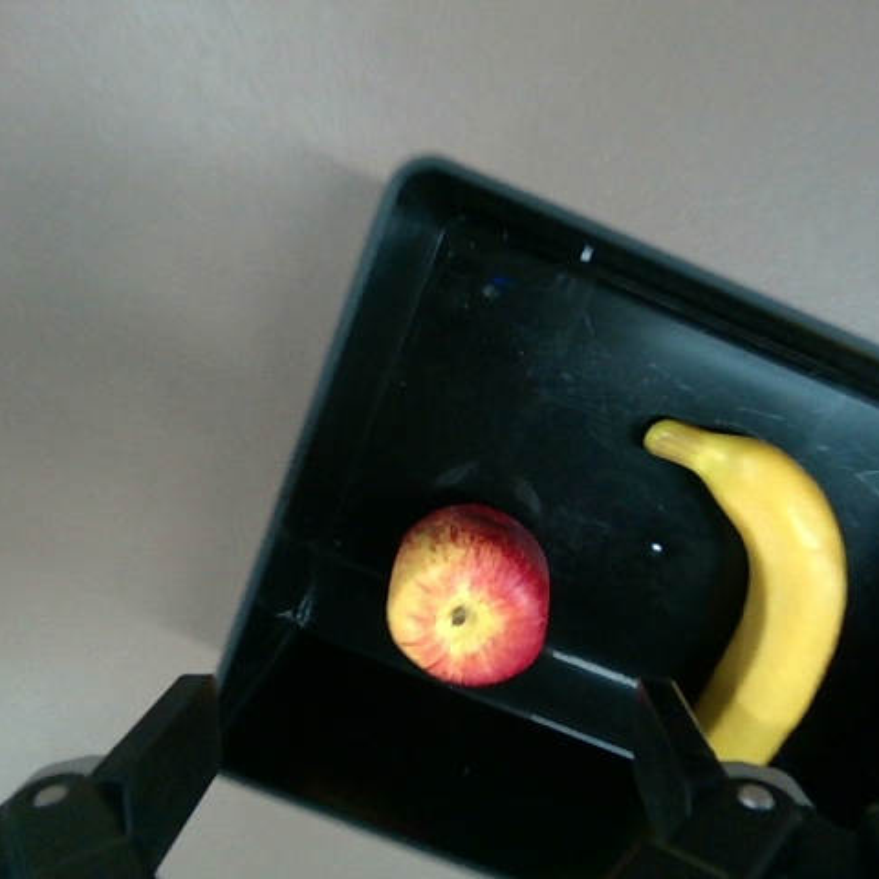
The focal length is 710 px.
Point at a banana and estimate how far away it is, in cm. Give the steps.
Location: (768, 676)
Edges: (733, 437), (788, 734)
Apparent span = sqrt((788 - 733)^2 + (734 - 437)^2) = 302 px
Real span: about 13.9 cm
Depth = focal length * real span / apparent span = 710 * 13.9 / 302 = 32.7 cm
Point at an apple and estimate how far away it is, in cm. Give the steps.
Location: (471, 581)
Edges: (467, 504), (467, 685)
Apparent span = 685 - 504 = 181 px
Real span: about 7.6 cm
Depth = focal length * real span / apparent span = 710 * 7.6 / 181 = 29.8 cm
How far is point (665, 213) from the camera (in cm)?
30.4
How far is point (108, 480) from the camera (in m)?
0.35
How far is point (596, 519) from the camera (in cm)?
34.1
